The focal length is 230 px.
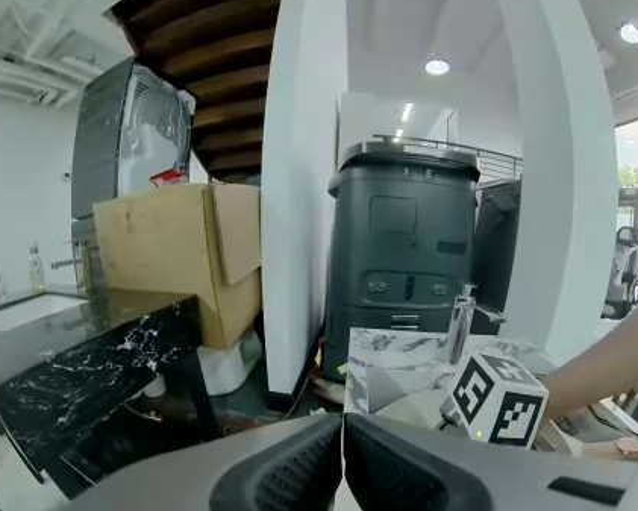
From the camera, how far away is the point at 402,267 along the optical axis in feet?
2.611

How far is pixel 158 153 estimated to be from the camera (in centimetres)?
119.5

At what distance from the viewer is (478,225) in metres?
1.071

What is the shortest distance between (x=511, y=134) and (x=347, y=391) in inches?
273.91

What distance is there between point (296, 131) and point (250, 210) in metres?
0.324

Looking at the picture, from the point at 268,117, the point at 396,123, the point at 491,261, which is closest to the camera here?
the point at 268,117

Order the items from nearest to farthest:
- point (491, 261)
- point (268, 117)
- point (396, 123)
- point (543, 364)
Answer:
1. point (543, 364)
2. point (268, 117)
3. point (491, 261)
4. point (396, 123)

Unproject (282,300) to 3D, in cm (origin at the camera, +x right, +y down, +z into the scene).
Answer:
(-12.9, 15.7, 79.1)

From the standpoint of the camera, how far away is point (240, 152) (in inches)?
98.19

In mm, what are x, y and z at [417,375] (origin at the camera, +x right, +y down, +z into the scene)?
(196, 235, 388)

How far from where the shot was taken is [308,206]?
1016 millimetres

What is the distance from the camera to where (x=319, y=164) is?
1204 mm

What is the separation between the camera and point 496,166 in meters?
4.837

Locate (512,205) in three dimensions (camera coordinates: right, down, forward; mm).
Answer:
(844, -261, 826)

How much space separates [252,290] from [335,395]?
0.552 m

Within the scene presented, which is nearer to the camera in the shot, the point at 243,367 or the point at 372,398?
the point at 372,398

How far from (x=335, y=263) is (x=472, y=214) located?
579mm

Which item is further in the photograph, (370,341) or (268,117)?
(268,117)

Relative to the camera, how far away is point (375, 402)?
1.331 feet

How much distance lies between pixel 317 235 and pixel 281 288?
485mm

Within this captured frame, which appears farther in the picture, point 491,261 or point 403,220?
point 491,261

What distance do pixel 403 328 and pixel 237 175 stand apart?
267.1cm

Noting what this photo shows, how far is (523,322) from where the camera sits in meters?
0.551
